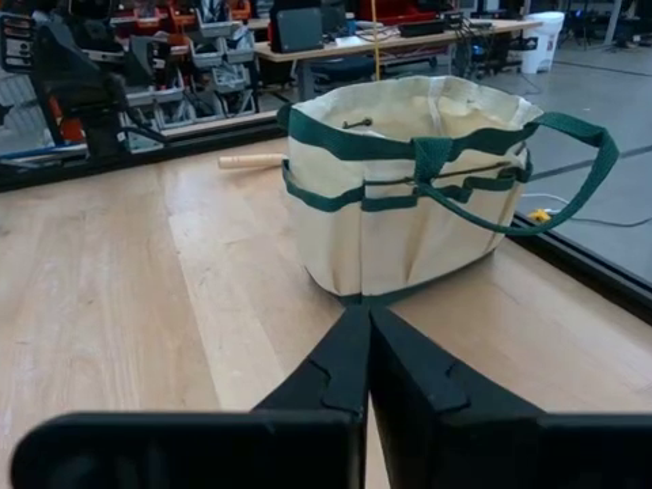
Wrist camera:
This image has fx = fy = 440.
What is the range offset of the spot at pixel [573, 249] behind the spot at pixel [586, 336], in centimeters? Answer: 6
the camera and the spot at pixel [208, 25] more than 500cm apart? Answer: no
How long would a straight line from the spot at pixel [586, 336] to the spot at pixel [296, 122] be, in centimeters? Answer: 25
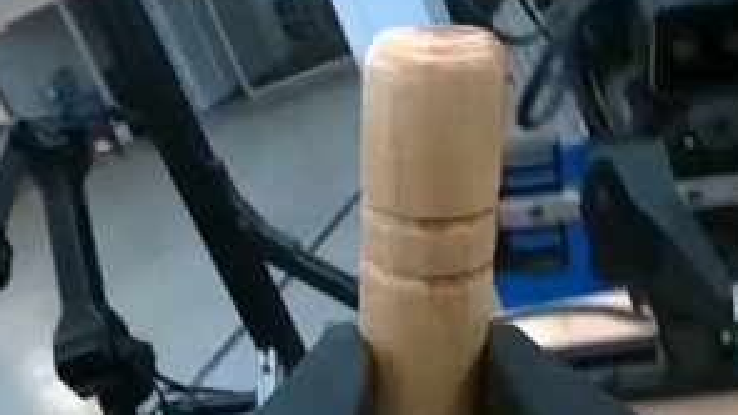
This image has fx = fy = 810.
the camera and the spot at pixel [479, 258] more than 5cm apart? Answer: yes
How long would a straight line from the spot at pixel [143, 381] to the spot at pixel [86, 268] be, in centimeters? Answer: 14
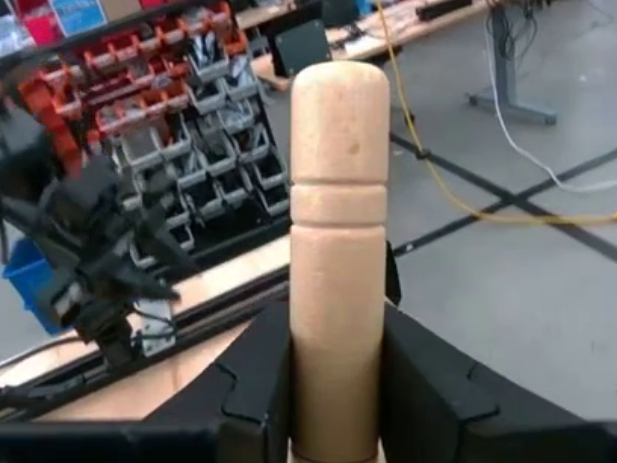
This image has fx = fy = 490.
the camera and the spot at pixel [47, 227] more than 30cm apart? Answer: yes
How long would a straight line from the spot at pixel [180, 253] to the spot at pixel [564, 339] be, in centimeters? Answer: 156
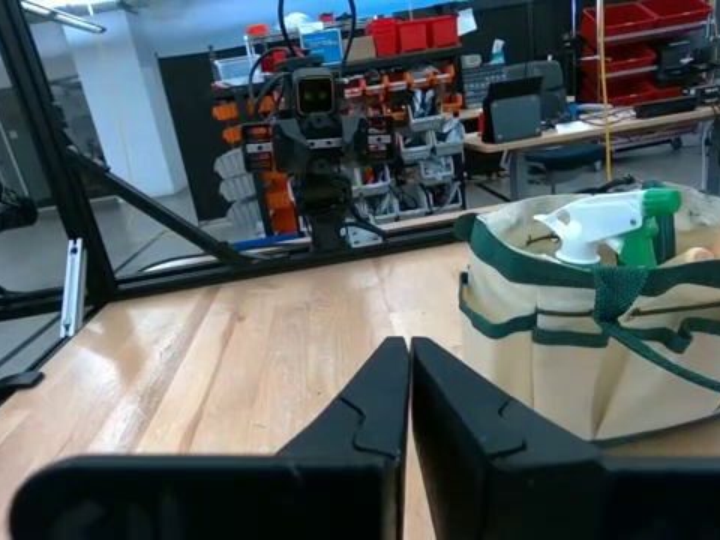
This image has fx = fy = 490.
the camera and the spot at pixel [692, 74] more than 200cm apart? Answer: yes
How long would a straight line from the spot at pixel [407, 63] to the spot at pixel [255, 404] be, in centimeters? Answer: 210
